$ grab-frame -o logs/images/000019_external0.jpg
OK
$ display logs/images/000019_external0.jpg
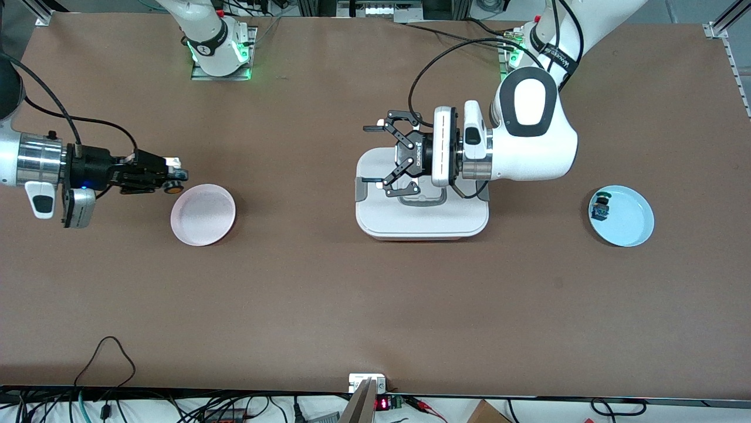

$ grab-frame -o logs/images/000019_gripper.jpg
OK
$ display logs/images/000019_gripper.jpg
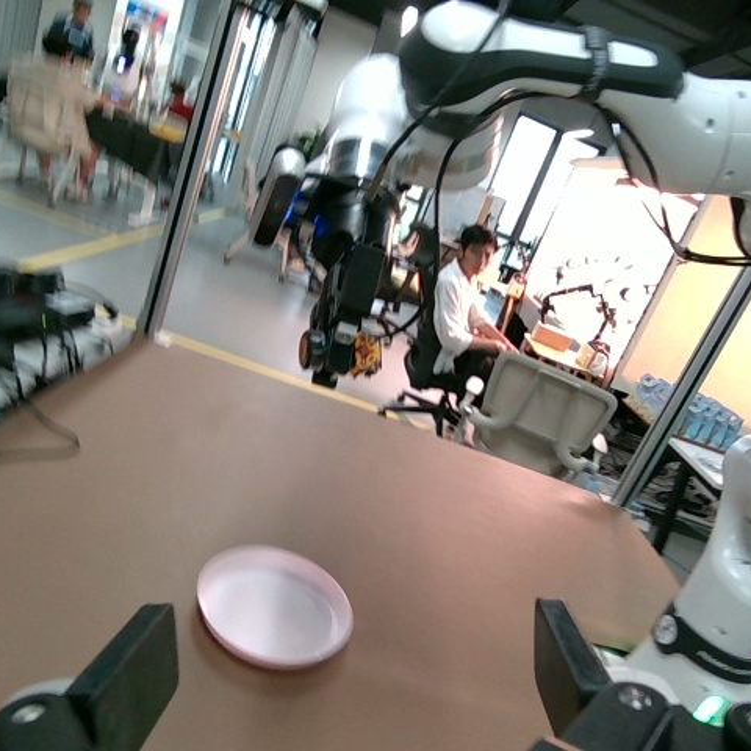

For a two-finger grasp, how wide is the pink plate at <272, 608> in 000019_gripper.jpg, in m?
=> 0.185 metres
